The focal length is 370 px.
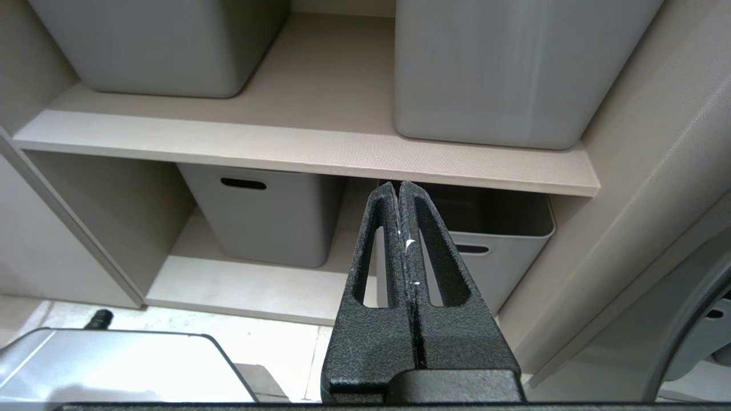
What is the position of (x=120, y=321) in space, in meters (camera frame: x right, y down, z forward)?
(-0.496, 0.230, 0.744)

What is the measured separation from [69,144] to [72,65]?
121 millimetres

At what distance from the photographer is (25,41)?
0.444 metres

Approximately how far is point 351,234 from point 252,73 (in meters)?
0.410

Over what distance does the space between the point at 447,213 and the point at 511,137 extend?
0.390m

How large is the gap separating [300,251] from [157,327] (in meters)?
0.324

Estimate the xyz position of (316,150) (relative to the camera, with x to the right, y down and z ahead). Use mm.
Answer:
(-60, -66, 439)

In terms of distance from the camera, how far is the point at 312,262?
0.767 meters

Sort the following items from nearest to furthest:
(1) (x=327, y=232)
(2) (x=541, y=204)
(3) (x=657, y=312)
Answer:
1. (3) (x=657, y=312)
2. (2) (x=541, y=204)
3. (1) (x=327, y=232)

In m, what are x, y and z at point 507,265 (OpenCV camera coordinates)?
(0.209, 0.087, 0.548)

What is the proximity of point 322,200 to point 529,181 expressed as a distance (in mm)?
342

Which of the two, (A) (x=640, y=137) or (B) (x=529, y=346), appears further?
(B) (x=529, y=346)

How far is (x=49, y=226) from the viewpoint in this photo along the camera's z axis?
534mm

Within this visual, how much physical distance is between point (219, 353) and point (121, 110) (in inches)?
13.44

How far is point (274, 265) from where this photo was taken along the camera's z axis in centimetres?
79.2

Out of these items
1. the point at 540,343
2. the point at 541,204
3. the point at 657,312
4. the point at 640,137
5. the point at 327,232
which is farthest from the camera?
the point at 327,232

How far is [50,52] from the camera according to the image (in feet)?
1.558

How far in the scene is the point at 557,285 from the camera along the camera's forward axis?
499 millimetres

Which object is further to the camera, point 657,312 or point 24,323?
point 24,323

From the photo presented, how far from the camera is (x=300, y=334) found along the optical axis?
0.739m

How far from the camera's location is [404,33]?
35.2 centimetres

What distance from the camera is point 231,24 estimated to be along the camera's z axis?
17.80 inches

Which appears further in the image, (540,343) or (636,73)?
(540,343)
